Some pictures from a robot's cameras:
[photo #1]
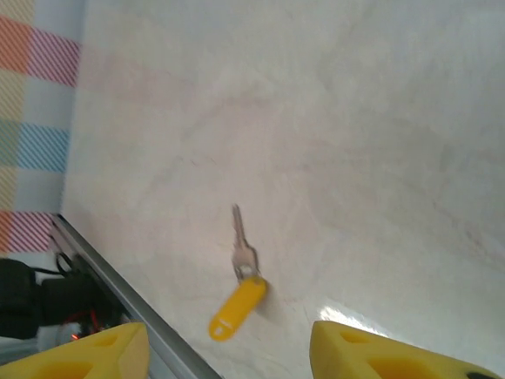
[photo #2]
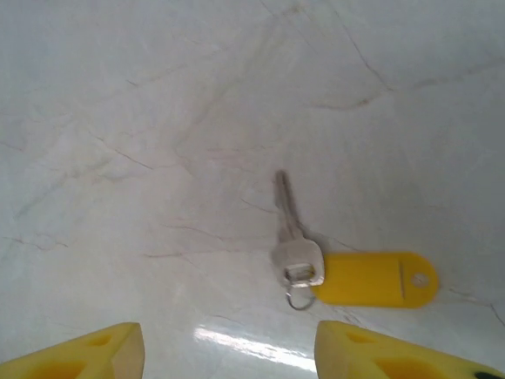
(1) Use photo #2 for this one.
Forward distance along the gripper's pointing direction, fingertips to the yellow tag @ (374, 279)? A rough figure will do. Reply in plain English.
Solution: Something like 4 cm.
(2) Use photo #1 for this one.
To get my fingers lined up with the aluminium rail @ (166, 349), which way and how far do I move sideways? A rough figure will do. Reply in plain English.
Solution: Probably 5 cm to the left.
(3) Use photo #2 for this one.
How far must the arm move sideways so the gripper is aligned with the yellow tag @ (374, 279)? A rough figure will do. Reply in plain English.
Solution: Roughly 6 cm to the right for the yellow tag @ (374, 279).
